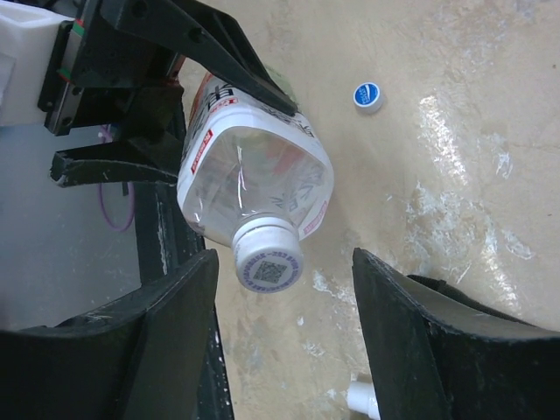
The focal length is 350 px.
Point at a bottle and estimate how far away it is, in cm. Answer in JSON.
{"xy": [255, 181], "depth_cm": 16.6}
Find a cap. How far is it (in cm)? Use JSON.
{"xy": [267, 251], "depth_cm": 14.1}
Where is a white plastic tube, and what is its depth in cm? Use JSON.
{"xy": [362, 402], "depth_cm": 30.6}
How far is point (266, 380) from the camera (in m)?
0.378
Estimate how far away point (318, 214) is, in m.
0.197
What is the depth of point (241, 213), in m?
0.164
